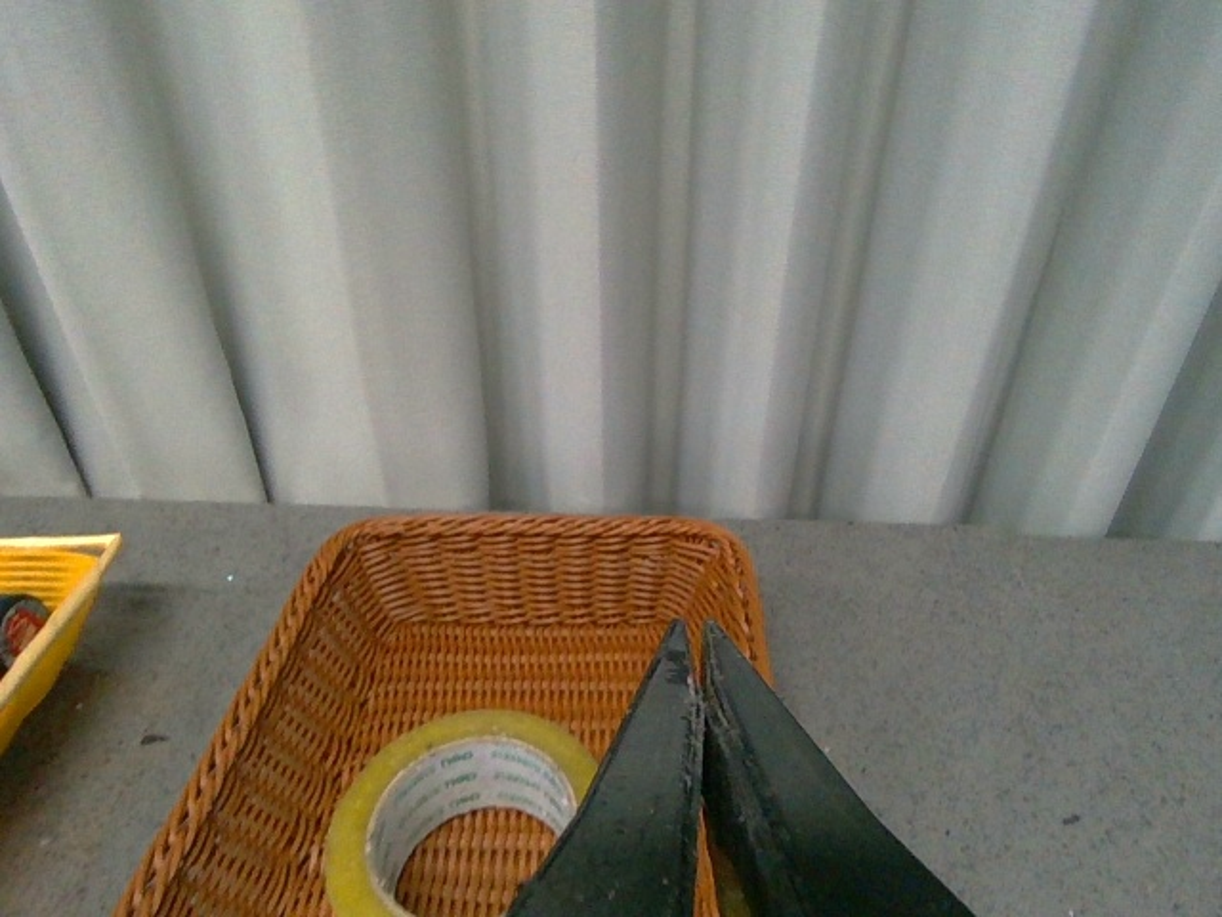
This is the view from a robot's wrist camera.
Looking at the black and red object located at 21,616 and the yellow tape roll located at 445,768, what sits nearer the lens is the yellow tape roll.
